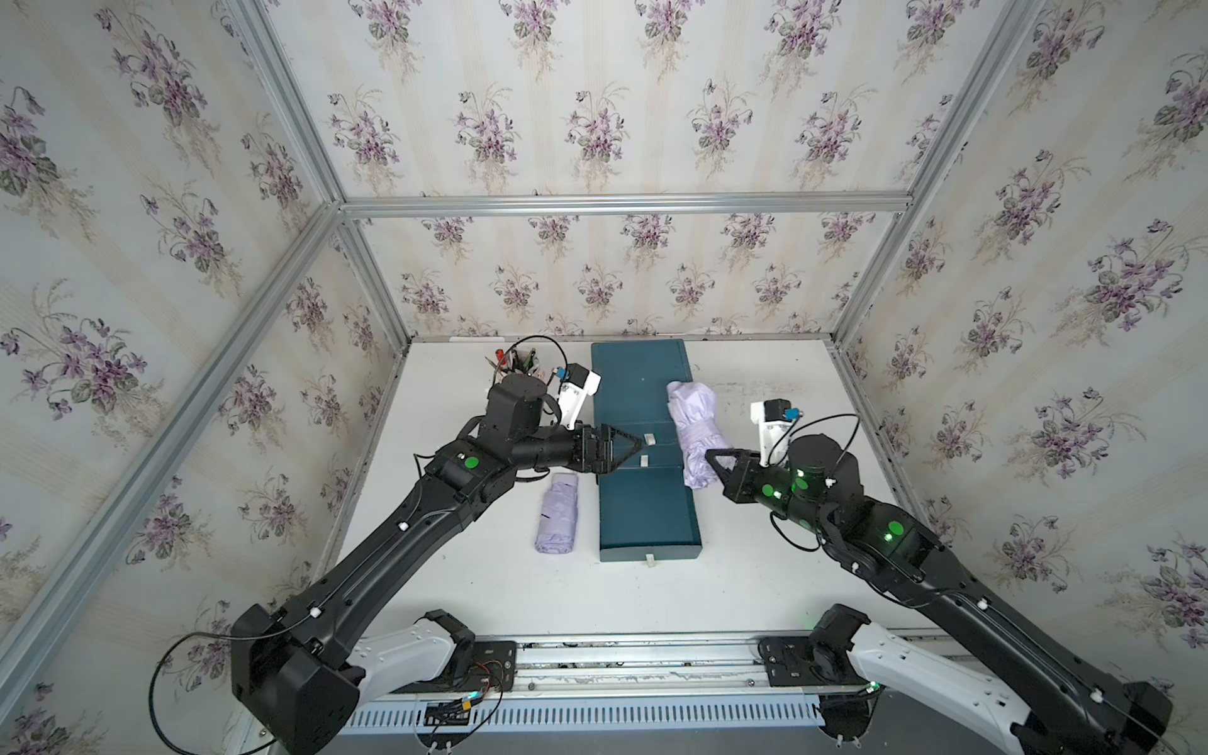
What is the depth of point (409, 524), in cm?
46.4
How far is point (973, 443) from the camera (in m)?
0.870
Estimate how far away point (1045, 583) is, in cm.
72.5
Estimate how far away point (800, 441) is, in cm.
54.0
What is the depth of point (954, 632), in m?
0.466
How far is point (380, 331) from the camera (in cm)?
117.6
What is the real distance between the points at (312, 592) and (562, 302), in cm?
88.6
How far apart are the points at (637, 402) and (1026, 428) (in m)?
0.650
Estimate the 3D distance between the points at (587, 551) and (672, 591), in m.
0.170
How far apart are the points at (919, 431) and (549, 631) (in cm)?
87.3
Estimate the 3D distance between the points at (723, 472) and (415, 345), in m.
0.917
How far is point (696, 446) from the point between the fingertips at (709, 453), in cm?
2.3
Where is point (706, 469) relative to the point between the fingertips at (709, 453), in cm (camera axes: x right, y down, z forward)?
-0.8, 1.9, -2.1
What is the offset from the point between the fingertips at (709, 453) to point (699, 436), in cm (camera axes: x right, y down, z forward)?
-1.5, -2.6, 0.0
